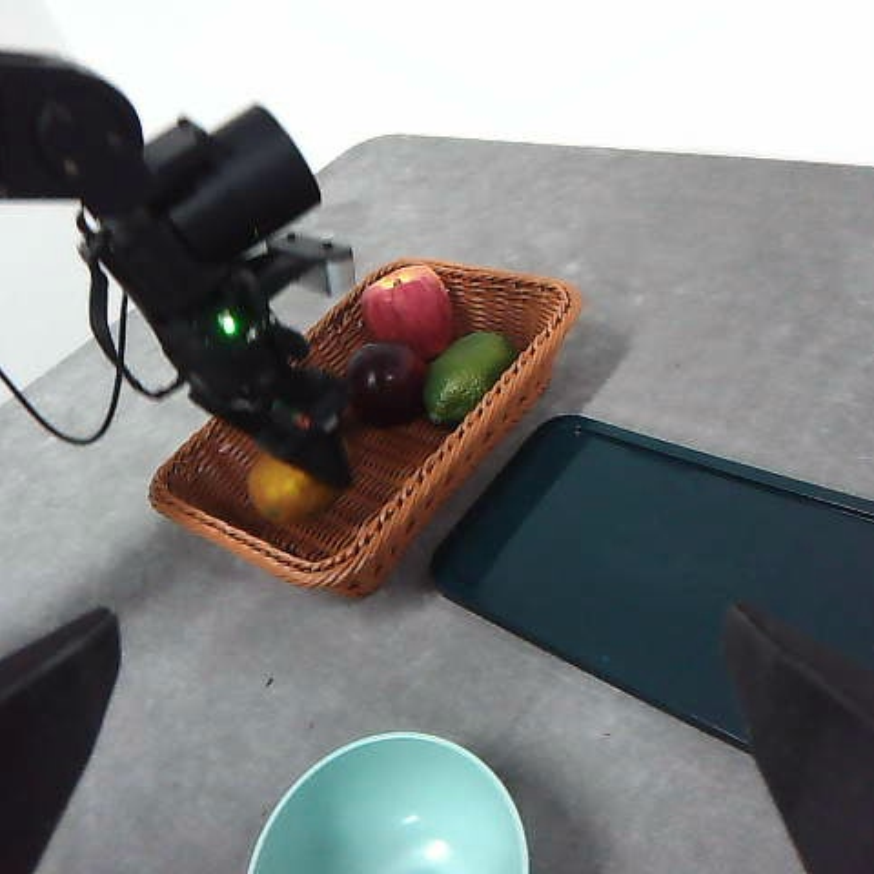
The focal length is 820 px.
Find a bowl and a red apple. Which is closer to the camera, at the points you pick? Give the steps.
Bowl: pixel (399, 802), depth ≈ 39.2 cm
Red apple: pixel (408, 308), depth ≈ 60.7 cm
Comparison: 39.2 < 60.7
Closer: bowl
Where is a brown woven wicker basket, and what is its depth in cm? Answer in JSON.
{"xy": [190, 487], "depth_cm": 57.0}
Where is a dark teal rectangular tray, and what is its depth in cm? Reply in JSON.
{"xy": [610, 547], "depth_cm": 48.5}
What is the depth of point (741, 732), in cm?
38.7
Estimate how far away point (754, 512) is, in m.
0.475
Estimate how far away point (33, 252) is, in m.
1.445
